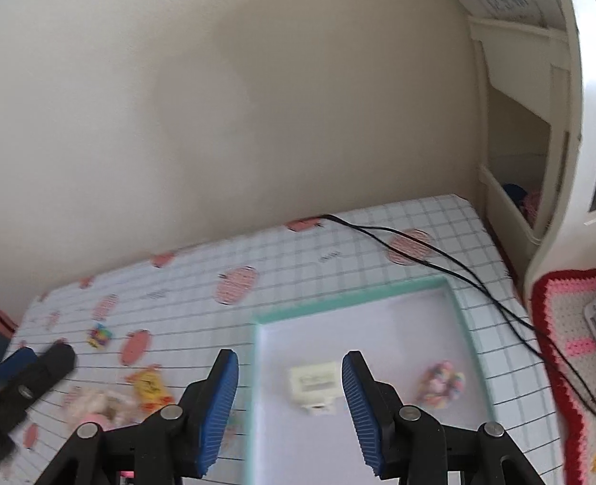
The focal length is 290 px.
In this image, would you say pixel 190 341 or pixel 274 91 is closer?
pixel 190 341

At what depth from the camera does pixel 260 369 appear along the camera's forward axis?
30.4cm

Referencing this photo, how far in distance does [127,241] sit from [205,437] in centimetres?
71.1

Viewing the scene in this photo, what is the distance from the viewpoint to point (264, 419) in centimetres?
26.5

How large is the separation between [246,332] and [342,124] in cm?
35.9

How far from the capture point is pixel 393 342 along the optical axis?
11.43 inches

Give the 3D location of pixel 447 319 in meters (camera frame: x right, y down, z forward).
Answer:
(0.167, 0.081, 0.287)

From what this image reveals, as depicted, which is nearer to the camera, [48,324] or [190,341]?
[190,341]

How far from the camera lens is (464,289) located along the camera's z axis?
312 millimetres

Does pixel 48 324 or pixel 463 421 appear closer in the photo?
pixel 463 421

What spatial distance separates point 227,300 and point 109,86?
1.461 ft

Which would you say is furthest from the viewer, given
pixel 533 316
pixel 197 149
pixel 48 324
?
pixel 48 324

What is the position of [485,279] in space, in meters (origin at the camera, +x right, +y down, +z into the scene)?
(0.235, 0.038, 0.310)

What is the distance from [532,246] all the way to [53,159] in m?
0.923

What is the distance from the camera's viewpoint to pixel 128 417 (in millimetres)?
294

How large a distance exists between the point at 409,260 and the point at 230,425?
0.302 metres

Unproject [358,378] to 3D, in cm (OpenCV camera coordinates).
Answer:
(2.1, 4.5, 8.9)

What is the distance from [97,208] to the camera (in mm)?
577

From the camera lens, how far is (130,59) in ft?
1.212

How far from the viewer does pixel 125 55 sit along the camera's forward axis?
0.362 metres

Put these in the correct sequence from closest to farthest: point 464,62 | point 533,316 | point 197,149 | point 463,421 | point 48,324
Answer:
point 463,421 < point 533,316 < point 464,62 < point 197,149 < point 48,324

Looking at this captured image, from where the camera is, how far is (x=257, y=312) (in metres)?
0.382

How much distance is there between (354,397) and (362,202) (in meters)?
0.502
